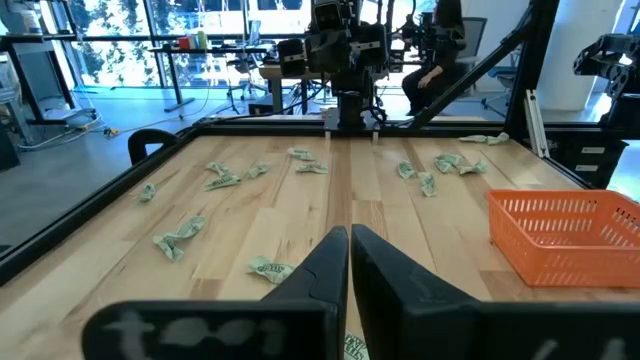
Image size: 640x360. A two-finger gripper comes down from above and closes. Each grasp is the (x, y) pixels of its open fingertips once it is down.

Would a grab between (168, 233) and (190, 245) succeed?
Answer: Yes

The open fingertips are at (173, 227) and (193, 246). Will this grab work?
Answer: Yes

